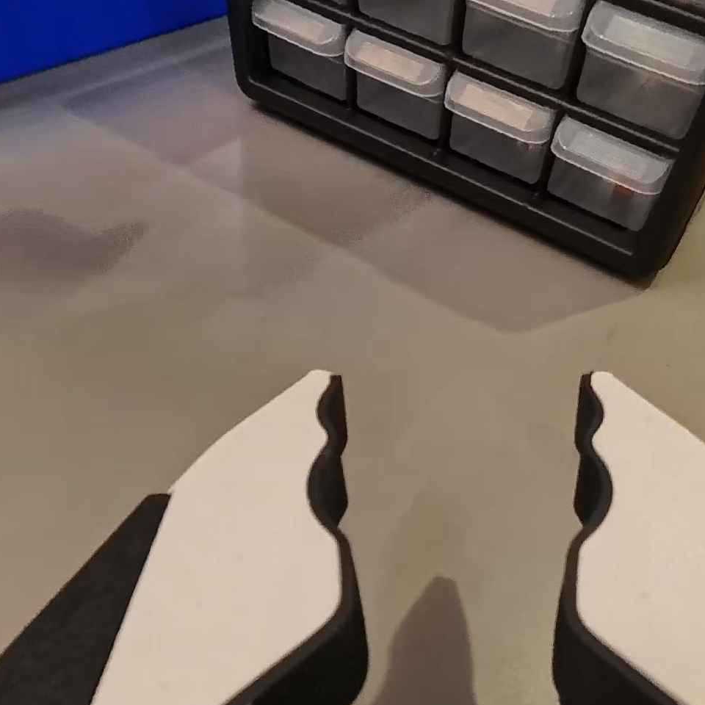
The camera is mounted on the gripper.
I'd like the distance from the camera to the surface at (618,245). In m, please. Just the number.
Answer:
0.276
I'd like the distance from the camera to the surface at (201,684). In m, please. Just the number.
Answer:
0.065
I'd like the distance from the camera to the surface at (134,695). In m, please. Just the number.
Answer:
0.065
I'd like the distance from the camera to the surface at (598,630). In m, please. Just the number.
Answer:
0.062
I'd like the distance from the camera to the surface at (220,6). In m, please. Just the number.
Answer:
0.481
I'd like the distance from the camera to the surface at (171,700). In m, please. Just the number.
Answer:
0.063
